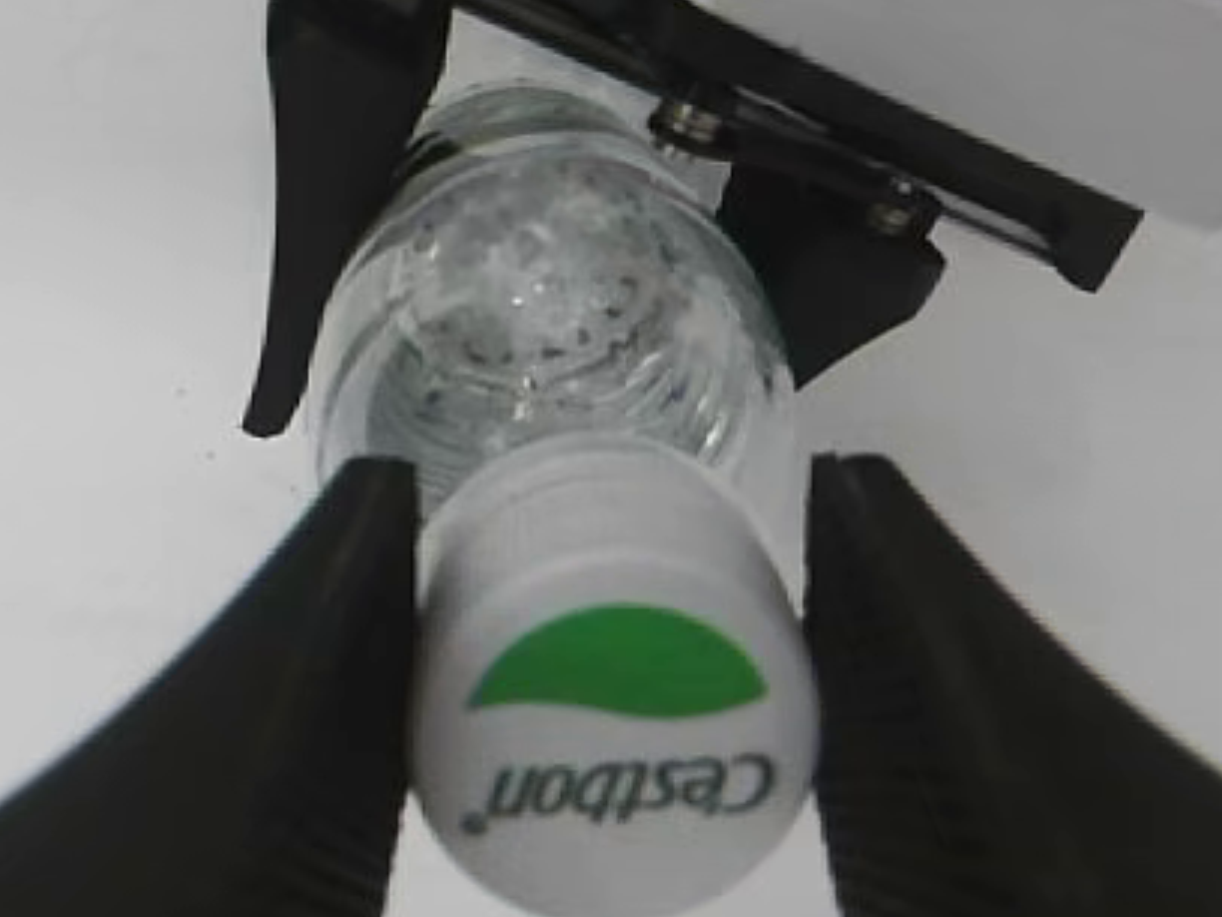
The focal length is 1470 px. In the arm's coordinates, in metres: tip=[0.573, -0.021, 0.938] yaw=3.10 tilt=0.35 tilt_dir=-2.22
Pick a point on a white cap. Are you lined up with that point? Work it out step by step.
White cap: at (615, 726)
Where the gripper would land: (619, 573)
Error right in the picture ≈ -0.005 m
Error up in the picture ≈ -0.003 m
Picture right, in the arm's axes = (cos(yaw), sin(yaw)) = (cos(3.10), sin(3.10)) = (-0.999, 0.042)
Picture up, in the arm's axes = (-sin(yaw), cos(yaw)) = (-0.042, -0.999)
Move = error right × picture right + error up × picture up = -0.005 × (-0.999, 0.042) + (-0.003) × (-0.042, -0.999) = (0.005, 0.003) m
Goal = tip + move = (0.573, -0.021) + (0.005, 0.003) = (0.578, -0.018) m
Length of the move = √(0.005² + 0.003²) = 0.006 m
Lined up (within 0.02 m)? 0.006 < 0.02, so yes
